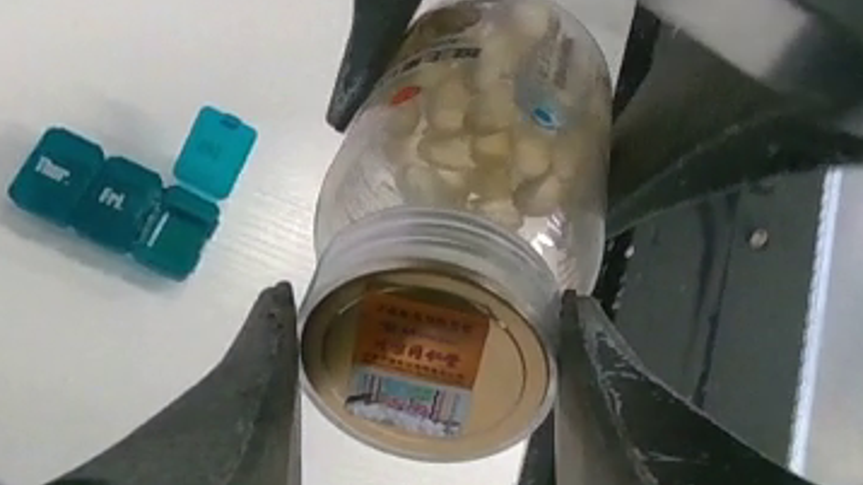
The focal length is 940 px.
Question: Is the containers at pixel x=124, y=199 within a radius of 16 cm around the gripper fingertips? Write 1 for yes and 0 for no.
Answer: 0

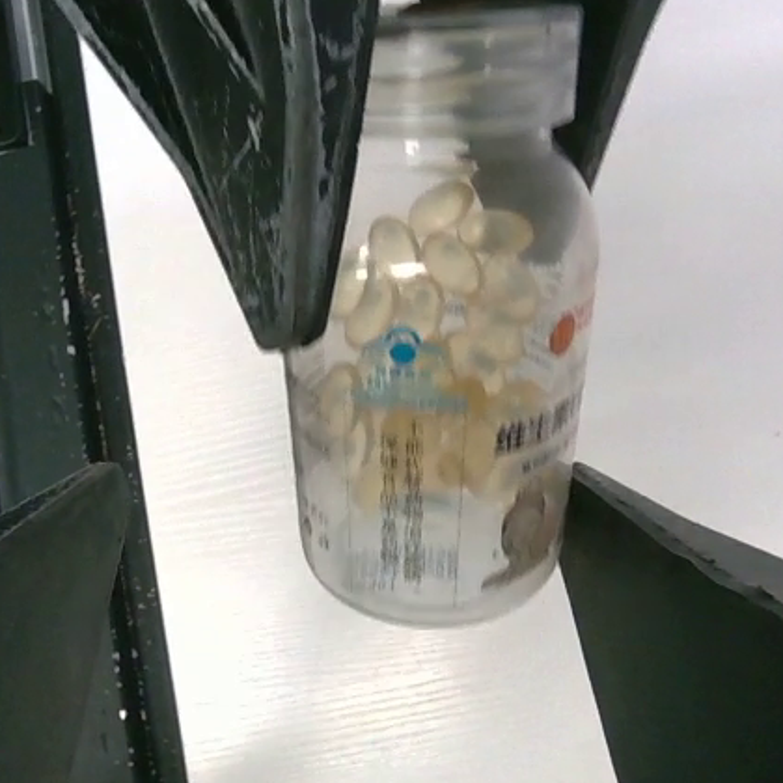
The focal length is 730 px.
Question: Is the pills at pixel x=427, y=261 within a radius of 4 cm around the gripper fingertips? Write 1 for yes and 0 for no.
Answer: 0

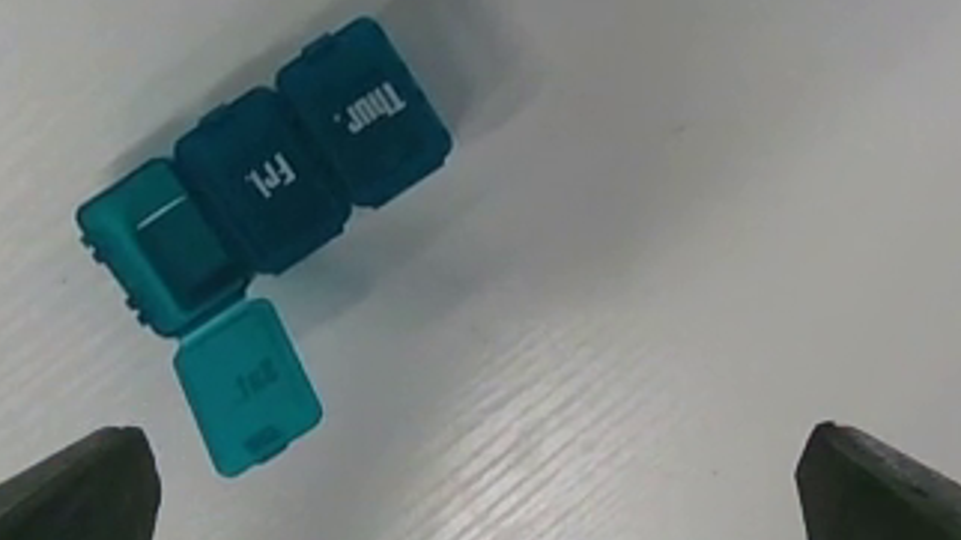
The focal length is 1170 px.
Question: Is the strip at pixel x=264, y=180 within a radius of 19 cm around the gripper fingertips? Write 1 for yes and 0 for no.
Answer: 1

